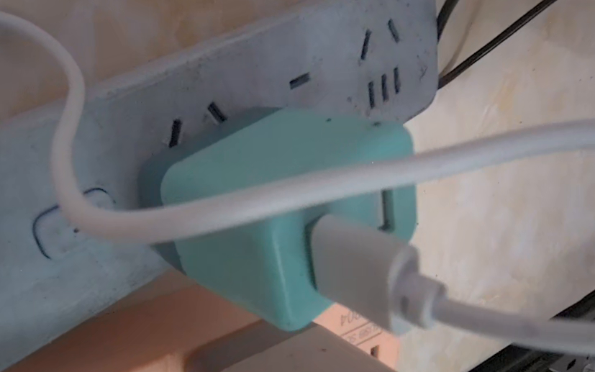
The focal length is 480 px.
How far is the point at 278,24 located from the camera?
0.13 m

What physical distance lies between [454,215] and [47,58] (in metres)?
0.22

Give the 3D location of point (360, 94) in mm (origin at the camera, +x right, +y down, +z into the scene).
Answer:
(17, -25, 158)

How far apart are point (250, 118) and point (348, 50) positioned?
0.05 meters

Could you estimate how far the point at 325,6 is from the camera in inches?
5.58

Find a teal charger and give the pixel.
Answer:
(290,149)

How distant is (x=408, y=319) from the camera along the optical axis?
2.78 inches

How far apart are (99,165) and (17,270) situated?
0.03 metres

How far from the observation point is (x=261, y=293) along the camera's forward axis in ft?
0.26

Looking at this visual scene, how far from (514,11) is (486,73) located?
3.2cm

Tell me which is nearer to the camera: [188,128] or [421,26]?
[188,128]

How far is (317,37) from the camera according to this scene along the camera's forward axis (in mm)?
141

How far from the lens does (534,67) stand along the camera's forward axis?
0.30 meters

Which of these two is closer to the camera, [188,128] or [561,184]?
[188,128]

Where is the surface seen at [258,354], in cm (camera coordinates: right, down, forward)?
(-1.0, 4.1, 12.0)

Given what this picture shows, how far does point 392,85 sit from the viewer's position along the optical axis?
16.8cm

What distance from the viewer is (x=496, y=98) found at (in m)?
0.28

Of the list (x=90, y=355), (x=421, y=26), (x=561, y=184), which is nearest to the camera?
(x=90, y=355)
